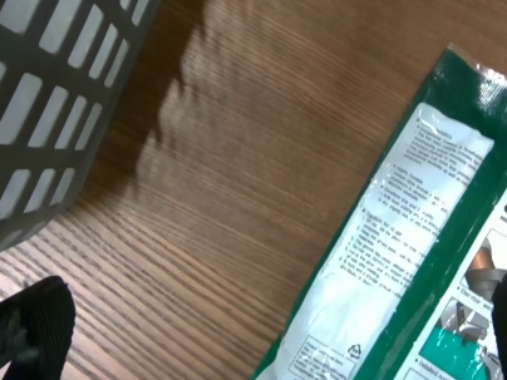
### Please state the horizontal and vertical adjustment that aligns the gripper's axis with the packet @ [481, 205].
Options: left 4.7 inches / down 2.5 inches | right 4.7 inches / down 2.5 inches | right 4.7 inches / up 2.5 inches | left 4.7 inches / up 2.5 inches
right 4.7 inches / down 2.5 inches

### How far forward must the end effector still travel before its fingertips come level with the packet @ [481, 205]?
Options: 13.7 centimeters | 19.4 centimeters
13.7 centimeters

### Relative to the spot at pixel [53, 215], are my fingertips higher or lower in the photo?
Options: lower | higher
lower

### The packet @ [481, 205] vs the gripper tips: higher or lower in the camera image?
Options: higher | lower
higher

